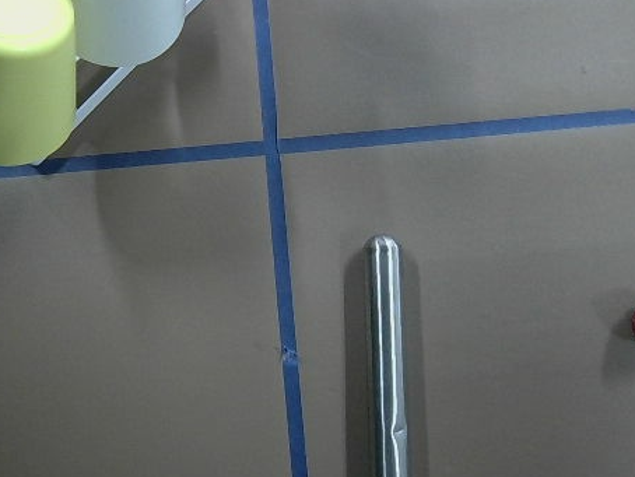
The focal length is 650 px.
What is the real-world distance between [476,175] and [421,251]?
60 millimetres

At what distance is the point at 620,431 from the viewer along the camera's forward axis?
41.8 centimetres

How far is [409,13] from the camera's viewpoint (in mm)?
430

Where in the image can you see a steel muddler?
(389, 388)

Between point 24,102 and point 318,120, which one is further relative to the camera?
point 318,120

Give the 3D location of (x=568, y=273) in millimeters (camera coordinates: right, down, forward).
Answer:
(158, 22, 423)

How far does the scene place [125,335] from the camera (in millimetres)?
406

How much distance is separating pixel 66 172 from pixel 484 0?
0.294 metres

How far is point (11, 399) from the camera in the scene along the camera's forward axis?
400 mm

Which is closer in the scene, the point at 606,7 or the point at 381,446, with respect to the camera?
the point at 381,446

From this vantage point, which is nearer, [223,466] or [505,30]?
[223,466]

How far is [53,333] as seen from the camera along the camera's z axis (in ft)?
1.325

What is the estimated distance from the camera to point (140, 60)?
333 mm

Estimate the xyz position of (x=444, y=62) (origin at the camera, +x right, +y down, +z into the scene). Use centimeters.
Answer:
(8.2, -11.4, 42.9)

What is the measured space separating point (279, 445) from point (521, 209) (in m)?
0.214

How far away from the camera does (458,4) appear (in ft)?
1.417

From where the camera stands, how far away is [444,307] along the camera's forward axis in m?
0.418

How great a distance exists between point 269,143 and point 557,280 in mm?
203
